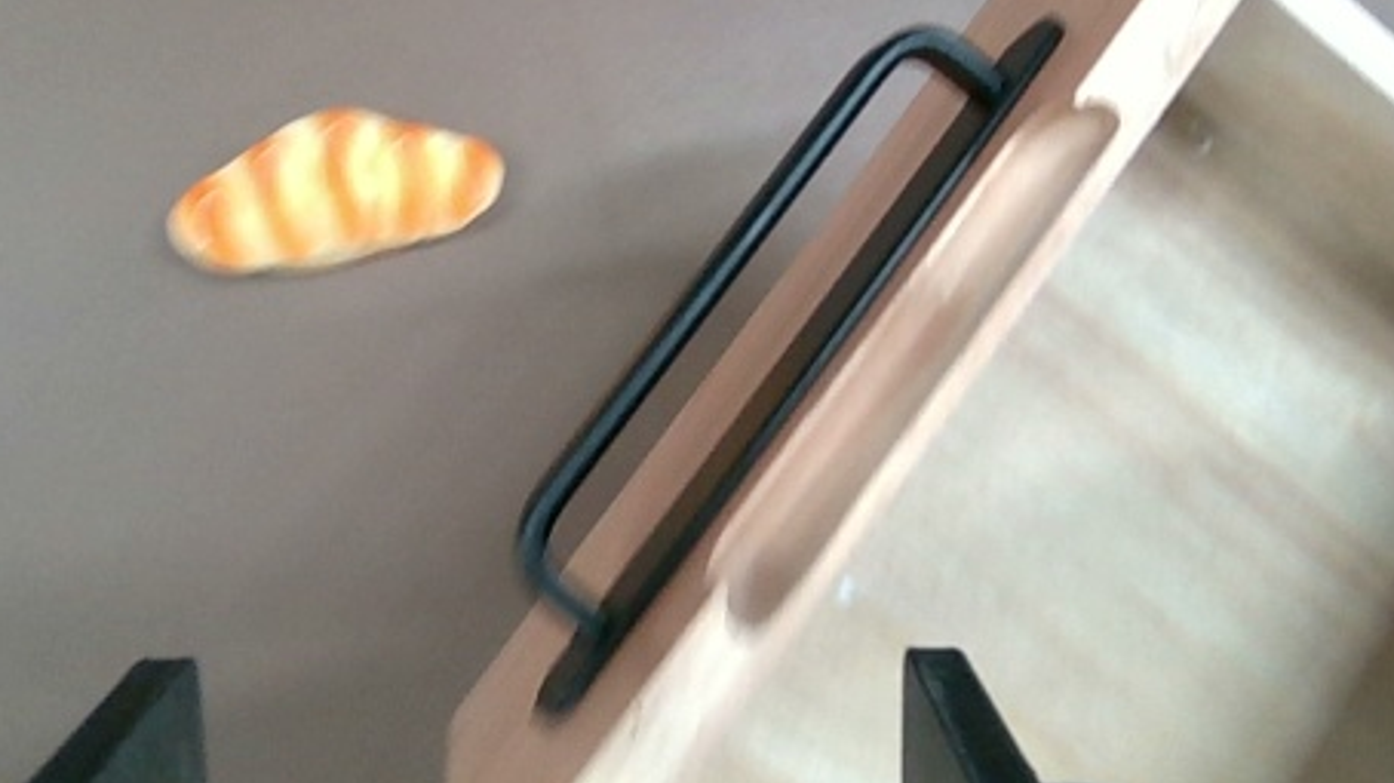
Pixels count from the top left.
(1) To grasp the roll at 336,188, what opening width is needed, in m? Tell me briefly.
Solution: For the roll at 336,188, the width is 0.061 metres.
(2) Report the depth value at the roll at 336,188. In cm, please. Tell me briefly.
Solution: Relative to the camera, the roll at 336,188 sits at a depth of 48.7 centimetres.
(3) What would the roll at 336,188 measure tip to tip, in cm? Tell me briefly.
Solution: The estimate for the length of the roll at 336,188 is 13.7 centimetres.
